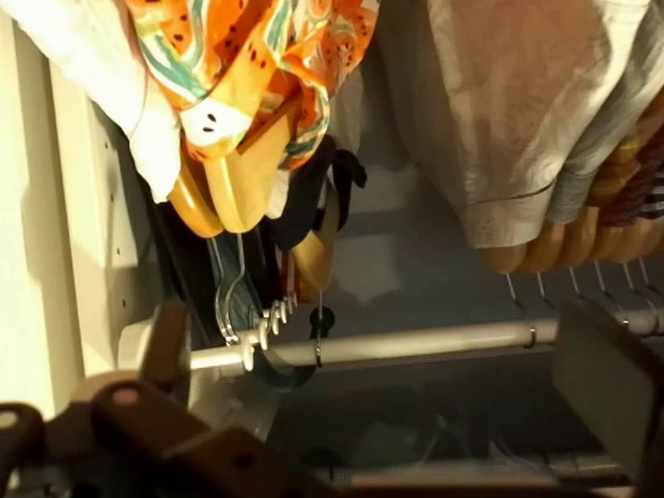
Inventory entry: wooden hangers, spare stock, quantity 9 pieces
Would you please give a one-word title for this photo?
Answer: Wardrobe
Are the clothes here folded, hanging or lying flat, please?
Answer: Hanging on hangers
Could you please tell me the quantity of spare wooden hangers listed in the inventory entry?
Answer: The inventory entry lists 9 pieces.
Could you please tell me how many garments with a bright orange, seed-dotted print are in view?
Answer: There is one garment with a bright orange, seed-dotted print.
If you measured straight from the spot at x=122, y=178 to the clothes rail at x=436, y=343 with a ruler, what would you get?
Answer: 0.368 m
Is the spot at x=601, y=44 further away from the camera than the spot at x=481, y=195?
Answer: No
